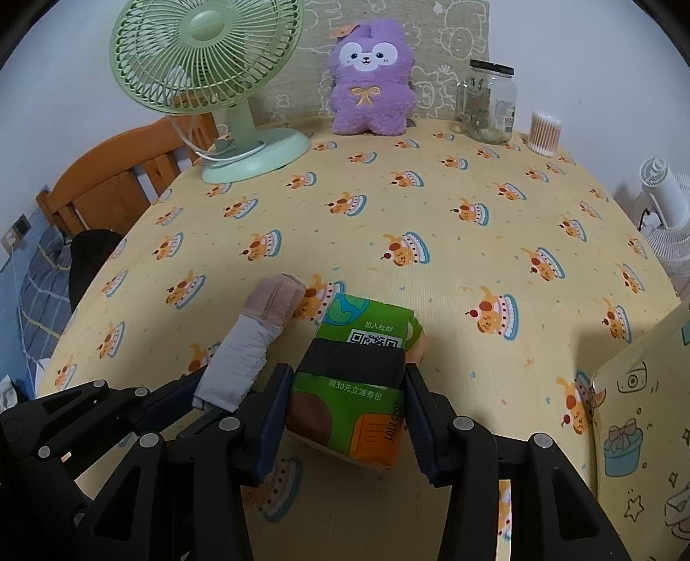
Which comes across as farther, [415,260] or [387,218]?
[387,218]

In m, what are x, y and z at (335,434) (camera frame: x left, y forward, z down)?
(0.004, 0.093, 0.058)

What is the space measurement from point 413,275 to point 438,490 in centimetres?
13.5

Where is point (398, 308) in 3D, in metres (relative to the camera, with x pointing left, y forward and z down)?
(-0.025, 0.126, 0.013)

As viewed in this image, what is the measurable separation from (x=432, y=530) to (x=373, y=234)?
0.204 metres

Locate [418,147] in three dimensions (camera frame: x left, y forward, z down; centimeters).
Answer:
(-10.1, 34.7, -18.7)

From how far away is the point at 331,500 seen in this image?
3.87 inches

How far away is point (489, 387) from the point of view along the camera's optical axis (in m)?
0.127

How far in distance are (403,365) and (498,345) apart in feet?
0.254

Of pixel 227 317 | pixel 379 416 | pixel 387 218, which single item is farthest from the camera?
pixel 387 218

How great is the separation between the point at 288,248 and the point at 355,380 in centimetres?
14.2

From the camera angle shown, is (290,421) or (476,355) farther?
(476,355)

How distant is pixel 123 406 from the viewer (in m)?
0.088

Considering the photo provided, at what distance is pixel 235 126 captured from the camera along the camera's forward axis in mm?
335

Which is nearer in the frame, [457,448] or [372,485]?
[457,448]

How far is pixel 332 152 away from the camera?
1.167 feet

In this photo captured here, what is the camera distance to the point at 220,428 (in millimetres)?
69

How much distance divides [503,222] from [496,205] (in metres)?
0.029

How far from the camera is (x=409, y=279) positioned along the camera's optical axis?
18.5cm

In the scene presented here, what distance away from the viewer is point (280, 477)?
0.352 feet

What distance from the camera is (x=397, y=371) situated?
0.341 feet

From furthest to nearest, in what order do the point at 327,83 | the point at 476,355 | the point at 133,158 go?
the point at 133,158
the point at 327,83
the point at 476,355

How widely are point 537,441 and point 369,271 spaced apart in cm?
15.1
